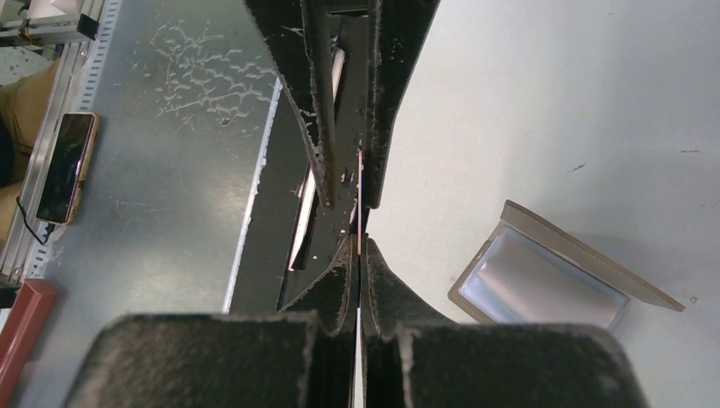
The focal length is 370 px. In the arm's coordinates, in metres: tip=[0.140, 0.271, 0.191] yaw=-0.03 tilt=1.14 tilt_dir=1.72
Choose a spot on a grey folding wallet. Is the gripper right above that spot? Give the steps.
Grey folding wallet: pixel (538, 278)
Spot straight below the gripper: (437, 265)
Error right in the picture ≈ 0.078 m
Error up in the picture ≈ -0.013 m
Picture right, in the arm's axes = (cos(yaw), sin(yaw)) = (cos(-0.03), sin(-0.03)) = (1.000, -0.030)
Picture up, in the arm's axes = (-sin(yaw), cos(yaw)) = (0.030, 1.000)
Move = error right × picture right + error up × picture up = 0.078 × (1.000, -0.030) + (-0.013) × (0.030, 1.000) = (0.078, -0.015) m
New position = tip + move = (0.140, 0.271) + (0.078, -0.015) = (0.218, 0.256) m
Length of the move = √(0.078² + (-0.015)²) = 0.079 m
Lined up (within 0.02 m)? 0.079 ≥ 0.02, so no
